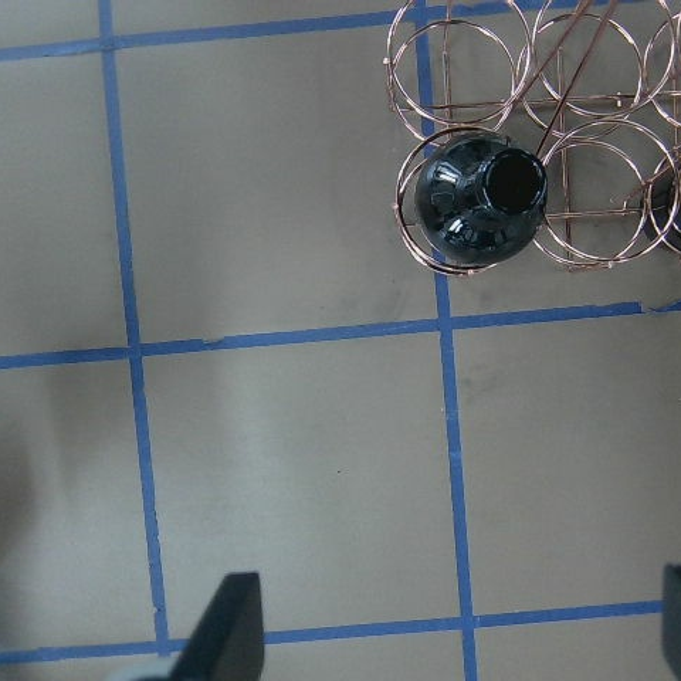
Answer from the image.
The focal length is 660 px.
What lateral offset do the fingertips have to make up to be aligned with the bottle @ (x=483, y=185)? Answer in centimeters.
right: 1.7 centimeters
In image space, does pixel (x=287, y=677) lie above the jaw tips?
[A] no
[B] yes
[A] no
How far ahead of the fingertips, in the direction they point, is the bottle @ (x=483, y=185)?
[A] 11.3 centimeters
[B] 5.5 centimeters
[A] 11.3 centimeters
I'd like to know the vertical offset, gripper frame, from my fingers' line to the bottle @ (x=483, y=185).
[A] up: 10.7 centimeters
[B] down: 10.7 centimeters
[A] up: 10.7 centimeters
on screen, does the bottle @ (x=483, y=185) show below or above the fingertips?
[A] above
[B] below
[A] above
